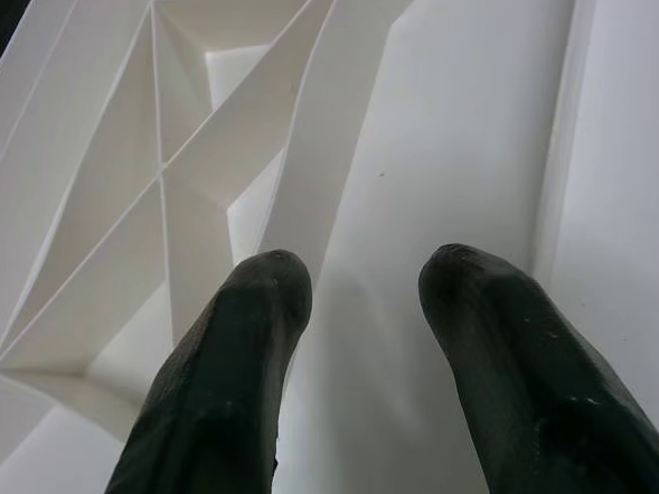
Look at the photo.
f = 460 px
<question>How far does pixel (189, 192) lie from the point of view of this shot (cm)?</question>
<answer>Around 17.5 cm</answer>
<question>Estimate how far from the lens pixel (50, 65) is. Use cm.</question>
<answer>Around 21.7 cm</answer>
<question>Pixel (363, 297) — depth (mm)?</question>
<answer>Around 151 mm</answer>
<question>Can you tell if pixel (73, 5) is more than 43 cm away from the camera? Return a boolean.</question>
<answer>False</answer>
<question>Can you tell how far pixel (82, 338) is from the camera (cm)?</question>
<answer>Around 18.7 cm</answer>
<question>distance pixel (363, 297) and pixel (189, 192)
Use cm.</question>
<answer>Around 7.9 cm</answer>
